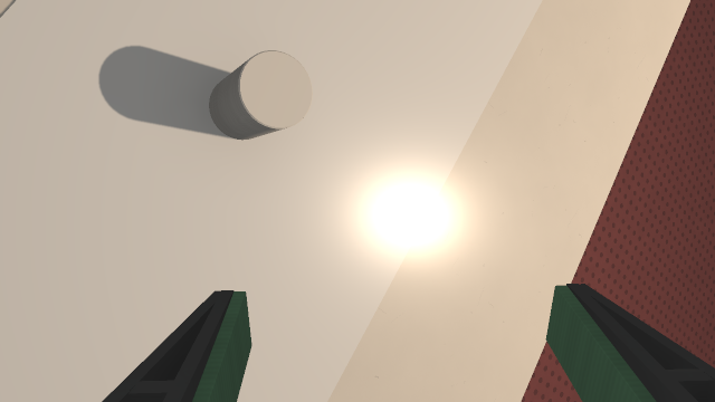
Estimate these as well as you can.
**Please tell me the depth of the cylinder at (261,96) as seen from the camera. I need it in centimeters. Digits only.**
22.4

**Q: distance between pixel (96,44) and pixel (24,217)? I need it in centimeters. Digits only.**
9.1

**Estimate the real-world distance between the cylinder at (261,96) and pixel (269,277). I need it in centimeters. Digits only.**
11.5

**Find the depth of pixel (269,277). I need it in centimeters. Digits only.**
29.0

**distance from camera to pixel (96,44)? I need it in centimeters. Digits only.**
24.4

